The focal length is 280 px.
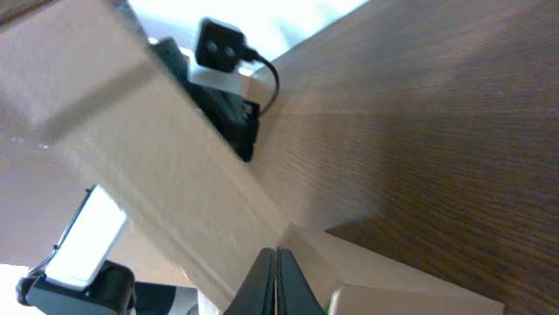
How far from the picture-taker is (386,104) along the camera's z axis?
10.77 inches

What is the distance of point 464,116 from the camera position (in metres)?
0.194

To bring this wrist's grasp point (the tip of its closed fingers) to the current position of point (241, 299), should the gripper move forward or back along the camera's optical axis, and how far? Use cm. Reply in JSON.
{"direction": "back", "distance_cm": 3.4}

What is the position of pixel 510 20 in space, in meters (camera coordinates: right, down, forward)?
(0.150, -0.087, 0.180)

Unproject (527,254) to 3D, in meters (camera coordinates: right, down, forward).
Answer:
(0.127, 0.049, 0.142)

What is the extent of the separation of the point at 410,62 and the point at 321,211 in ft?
0.600

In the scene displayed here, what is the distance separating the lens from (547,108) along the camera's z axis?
0.493 feet

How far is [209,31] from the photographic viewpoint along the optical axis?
261 millimetres

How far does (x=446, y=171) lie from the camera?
0.641 ft

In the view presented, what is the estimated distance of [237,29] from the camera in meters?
0.272

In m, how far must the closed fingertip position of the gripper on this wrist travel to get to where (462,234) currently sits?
0.141

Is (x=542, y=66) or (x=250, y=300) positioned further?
(x=542, y=66)

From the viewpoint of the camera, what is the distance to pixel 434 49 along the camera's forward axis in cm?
23.4

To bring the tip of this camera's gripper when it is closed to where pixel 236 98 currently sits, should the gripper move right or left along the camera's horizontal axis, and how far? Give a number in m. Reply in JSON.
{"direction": "left", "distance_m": 0.039}

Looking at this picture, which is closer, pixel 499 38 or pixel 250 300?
pixel 250 300

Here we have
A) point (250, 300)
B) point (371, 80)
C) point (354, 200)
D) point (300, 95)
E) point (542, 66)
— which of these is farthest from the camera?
point (300, 95)

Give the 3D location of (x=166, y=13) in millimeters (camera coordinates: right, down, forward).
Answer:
(-245, -316, 623)

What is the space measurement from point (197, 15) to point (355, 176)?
513 millimetres

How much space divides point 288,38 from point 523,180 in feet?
1.726

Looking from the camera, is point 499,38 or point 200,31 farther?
point 200,31

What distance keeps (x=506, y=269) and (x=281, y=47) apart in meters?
0.609

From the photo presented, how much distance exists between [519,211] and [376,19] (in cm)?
26.1

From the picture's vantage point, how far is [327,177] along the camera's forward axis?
34.3 cm

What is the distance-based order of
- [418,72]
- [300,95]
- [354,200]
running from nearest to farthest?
[418,72] < [354,200] < [300,95]

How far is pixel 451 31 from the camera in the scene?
222 millimetres

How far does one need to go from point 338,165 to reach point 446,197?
0.144 m

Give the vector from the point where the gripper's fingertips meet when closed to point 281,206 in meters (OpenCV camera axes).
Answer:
(0.008, 0.044, 0.359)
